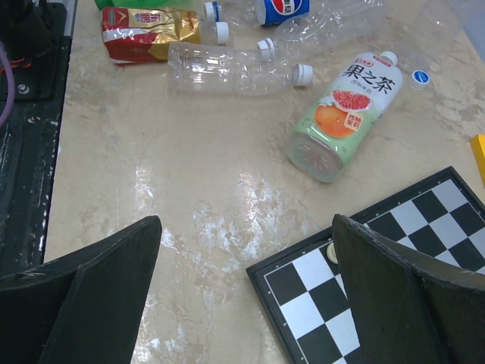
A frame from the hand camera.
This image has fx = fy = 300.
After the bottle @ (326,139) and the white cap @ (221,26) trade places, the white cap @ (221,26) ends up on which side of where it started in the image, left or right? Right.
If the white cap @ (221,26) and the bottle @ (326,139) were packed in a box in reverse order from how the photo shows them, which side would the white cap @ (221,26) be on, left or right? Right.
